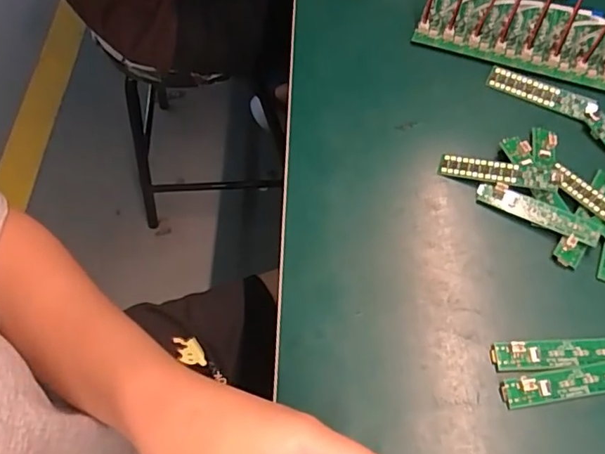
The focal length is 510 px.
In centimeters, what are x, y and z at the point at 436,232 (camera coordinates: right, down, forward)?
(9.4, 0.4, 35.4)

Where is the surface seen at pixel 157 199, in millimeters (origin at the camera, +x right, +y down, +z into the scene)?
(-314, -61, 1144)

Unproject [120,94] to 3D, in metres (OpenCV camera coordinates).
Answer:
(-0.365, -0.268, 1.061)

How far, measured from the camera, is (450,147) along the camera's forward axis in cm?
38.2

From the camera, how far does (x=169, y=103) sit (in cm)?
134.5

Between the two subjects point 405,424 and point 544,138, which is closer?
point 405,424

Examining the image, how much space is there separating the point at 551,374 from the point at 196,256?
97.0cm

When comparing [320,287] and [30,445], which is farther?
[320,287]

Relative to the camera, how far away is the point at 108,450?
29.3 centimetres

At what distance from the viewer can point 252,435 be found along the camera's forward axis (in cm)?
22.0

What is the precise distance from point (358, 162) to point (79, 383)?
0.772 ft

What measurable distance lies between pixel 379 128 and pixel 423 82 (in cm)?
5.9

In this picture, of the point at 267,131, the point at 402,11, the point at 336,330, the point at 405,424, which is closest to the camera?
the point at 405,424

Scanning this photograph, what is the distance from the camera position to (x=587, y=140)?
38.4 centimetres

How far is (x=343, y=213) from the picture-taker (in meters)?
0.372

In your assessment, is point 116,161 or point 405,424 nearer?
point 405,424

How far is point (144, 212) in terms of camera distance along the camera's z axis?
46.12 inches

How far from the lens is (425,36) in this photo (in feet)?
1.422

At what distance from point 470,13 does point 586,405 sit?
1.077ft

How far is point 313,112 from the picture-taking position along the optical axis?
0.407 m

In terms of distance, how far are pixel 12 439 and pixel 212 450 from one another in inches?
3.16

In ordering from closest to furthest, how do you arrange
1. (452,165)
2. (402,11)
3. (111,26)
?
(452,165), (402,11), (111,26)

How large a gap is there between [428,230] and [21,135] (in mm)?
1538
